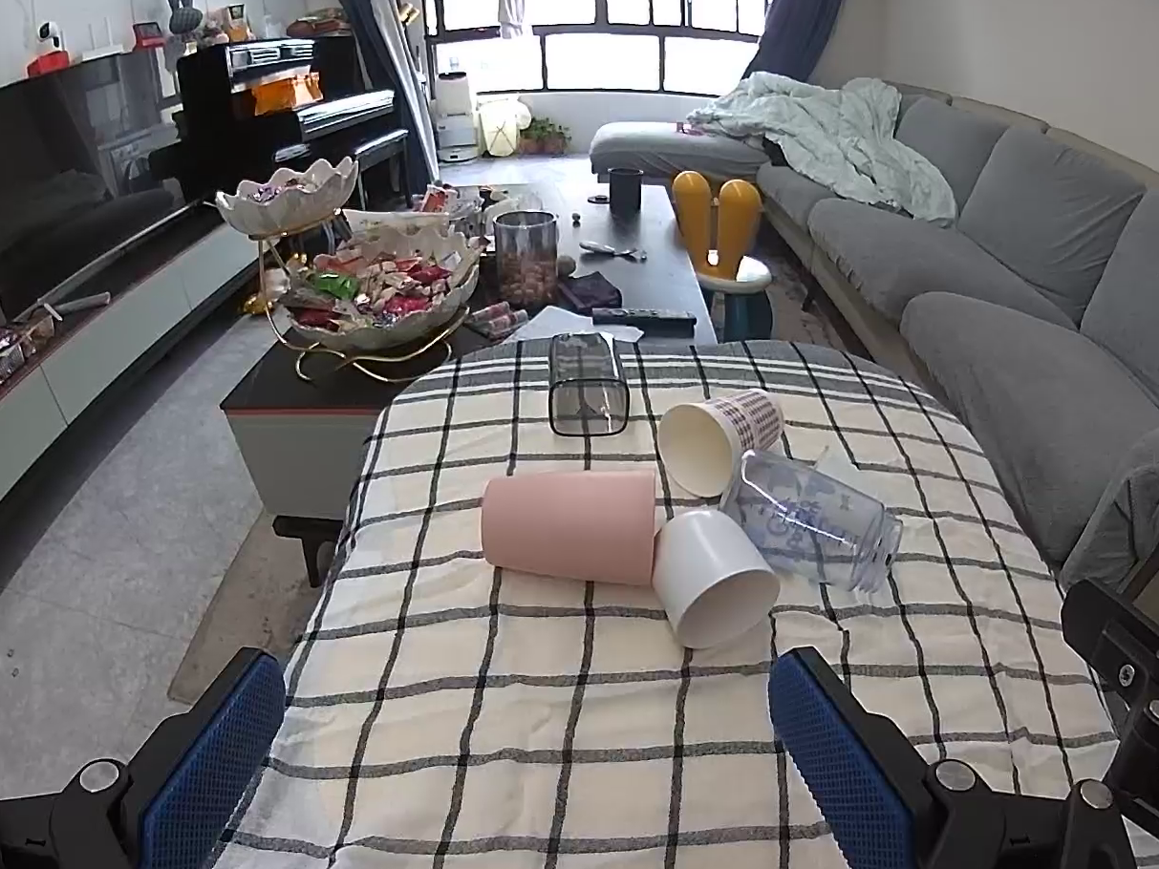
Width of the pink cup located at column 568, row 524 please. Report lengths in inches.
Somewhere near 2.6 inches.
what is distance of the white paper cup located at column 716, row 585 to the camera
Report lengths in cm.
29.9 centimeters or so.
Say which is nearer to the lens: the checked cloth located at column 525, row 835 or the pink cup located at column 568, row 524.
The checked cloth, I think.
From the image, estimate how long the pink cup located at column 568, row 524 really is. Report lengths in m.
Around 0.105 meters, longest side.
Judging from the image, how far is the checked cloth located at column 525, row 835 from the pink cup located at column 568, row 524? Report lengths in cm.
About 17.8 centimeters, straight-line.
